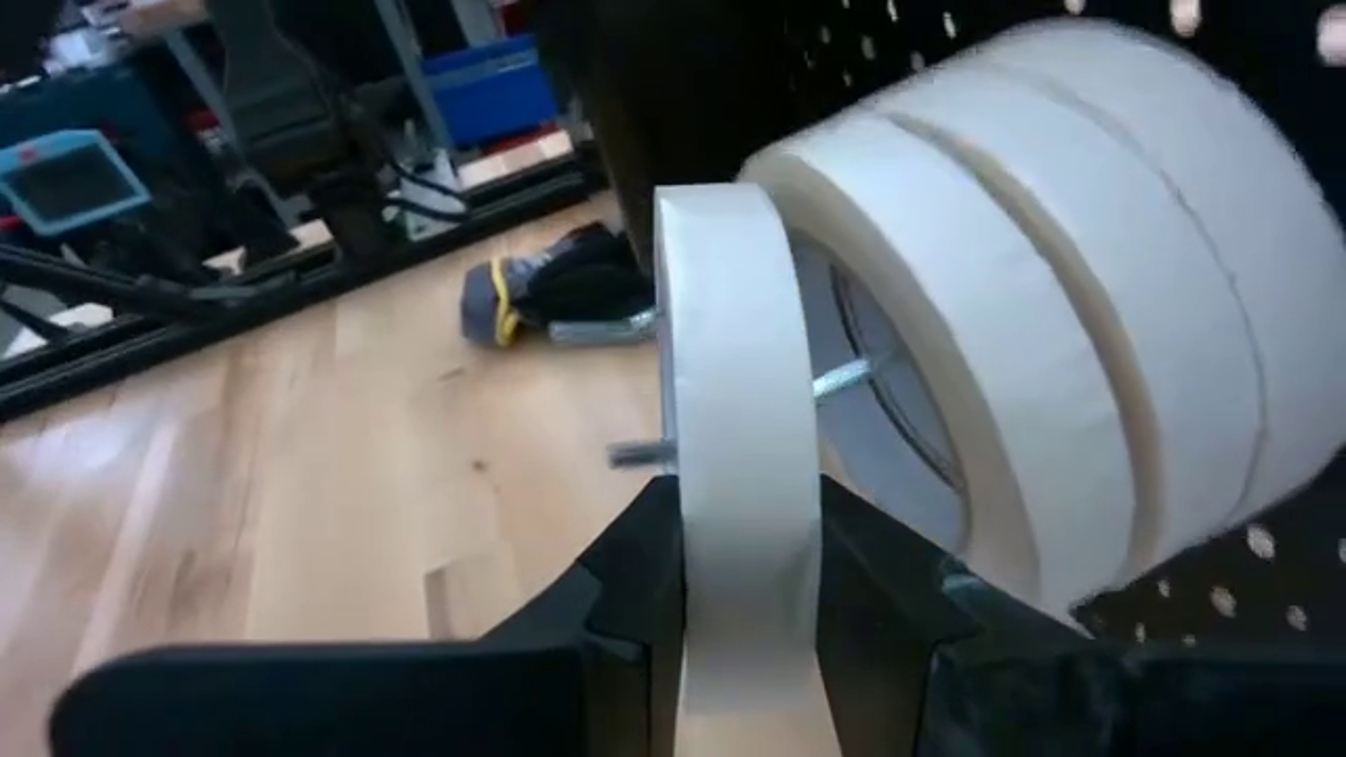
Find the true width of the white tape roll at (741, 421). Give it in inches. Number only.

0.7

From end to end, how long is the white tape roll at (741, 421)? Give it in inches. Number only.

3.2

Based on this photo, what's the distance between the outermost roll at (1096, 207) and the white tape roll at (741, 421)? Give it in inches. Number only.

2.5

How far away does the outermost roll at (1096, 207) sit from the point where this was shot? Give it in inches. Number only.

4.0

